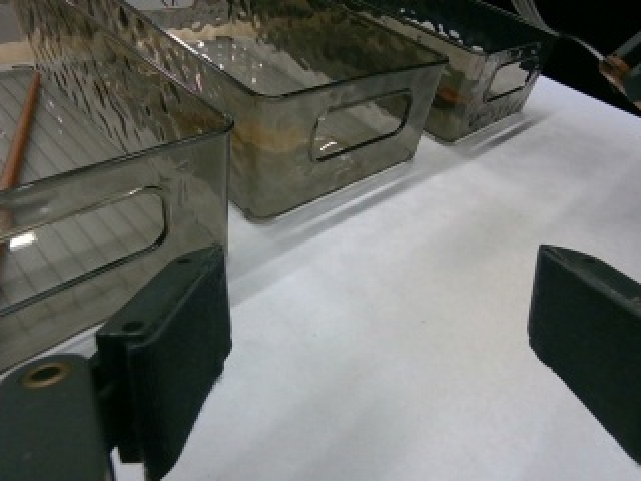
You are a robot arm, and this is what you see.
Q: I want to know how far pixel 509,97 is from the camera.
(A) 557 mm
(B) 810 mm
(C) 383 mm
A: (C) 383 mm
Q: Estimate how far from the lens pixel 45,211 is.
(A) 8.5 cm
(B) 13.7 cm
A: (B) 13.7 cm
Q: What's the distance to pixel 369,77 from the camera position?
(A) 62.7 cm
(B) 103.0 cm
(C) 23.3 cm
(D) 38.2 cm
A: (C) 23.3 cm
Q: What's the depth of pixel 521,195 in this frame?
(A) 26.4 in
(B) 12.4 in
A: (B) 12.4 in
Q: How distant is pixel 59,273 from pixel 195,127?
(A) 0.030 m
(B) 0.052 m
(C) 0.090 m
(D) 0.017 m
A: (C) 0.090 m
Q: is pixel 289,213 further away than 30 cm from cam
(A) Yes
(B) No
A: (B) No
